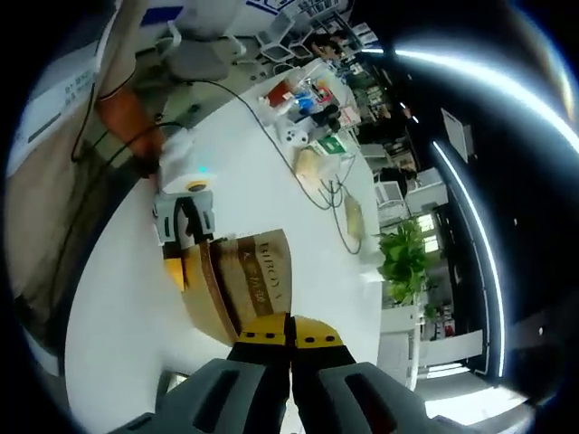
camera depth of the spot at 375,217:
1.292 metres.
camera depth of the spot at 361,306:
0.754 metres.
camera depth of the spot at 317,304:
0.519 metres.
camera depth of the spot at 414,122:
4.226 metres.
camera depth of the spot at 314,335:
0.082 metres.
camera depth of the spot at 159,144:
0.227 metres.
